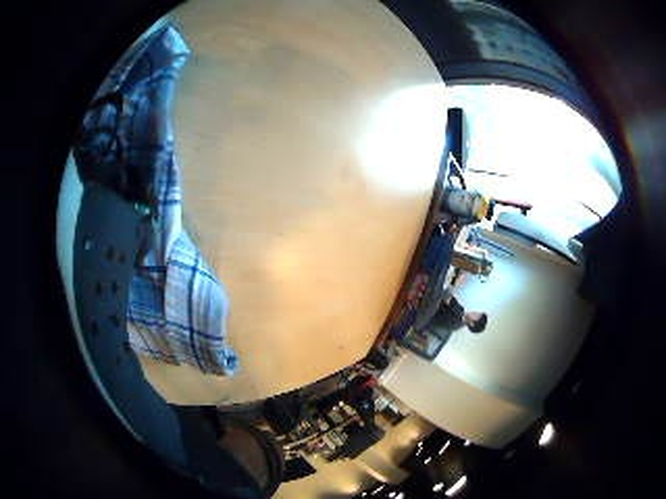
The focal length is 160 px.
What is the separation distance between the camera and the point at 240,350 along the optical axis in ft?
0.588

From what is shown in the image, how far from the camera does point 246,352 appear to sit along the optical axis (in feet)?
0.605

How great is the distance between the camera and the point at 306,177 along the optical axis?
0.596ft

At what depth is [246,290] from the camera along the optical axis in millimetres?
172

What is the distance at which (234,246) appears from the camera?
156 millimetres

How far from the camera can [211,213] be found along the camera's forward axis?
5.29 inches
